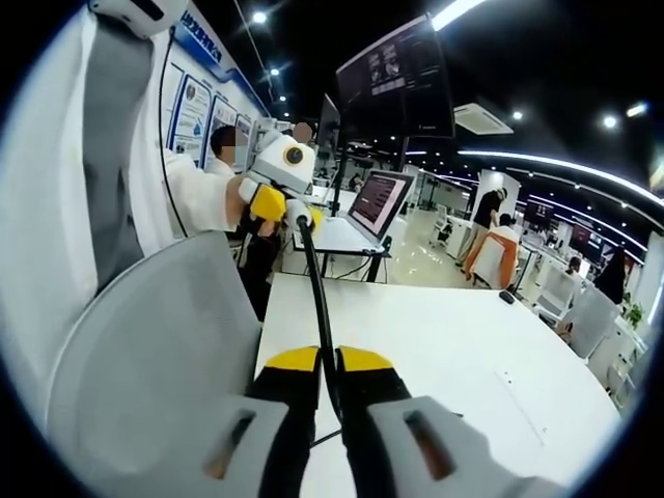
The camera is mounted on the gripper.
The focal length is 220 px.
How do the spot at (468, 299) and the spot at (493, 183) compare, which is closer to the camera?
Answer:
the spot at (468, 299)
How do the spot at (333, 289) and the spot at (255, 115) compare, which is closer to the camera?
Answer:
the spot at (333, 289)
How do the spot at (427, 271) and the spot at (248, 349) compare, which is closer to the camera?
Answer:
the spot at (248, 349)
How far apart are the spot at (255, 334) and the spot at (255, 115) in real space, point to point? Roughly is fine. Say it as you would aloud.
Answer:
four hundred eight centimetres
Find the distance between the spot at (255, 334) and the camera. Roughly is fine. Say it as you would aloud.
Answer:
forty-four centimetres
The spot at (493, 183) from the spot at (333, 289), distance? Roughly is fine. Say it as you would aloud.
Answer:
six hundred sixteen centimetres
